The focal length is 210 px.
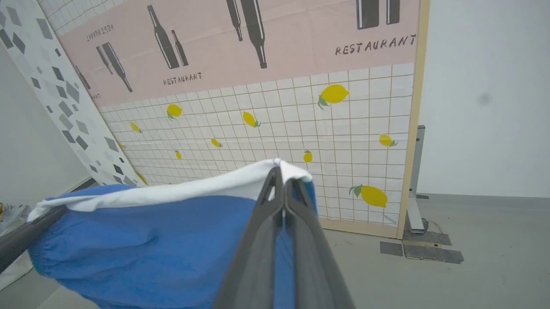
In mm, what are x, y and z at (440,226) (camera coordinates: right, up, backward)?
(592, -258, -757)

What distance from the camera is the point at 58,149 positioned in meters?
1.542

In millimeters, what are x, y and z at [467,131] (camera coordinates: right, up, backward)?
(604, 71, -657)

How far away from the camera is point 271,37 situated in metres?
0.555

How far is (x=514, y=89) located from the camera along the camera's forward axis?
55.5cm

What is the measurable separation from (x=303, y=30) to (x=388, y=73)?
23.1cm

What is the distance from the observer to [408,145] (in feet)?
1.884

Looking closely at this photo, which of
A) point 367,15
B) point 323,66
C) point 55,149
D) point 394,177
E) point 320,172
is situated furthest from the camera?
point 55,149

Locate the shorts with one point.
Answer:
(150, 245)

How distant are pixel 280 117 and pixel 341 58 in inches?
9.29

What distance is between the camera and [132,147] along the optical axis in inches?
40.73

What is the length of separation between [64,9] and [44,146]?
1.221 metres

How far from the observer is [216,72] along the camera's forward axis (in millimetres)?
661

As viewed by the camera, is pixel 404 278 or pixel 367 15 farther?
pixel 404 278

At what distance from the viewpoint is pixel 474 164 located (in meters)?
0.700

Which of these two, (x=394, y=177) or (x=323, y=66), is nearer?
(x=323, y=66)

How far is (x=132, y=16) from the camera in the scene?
658 mm

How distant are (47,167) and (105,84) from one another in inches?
46.79
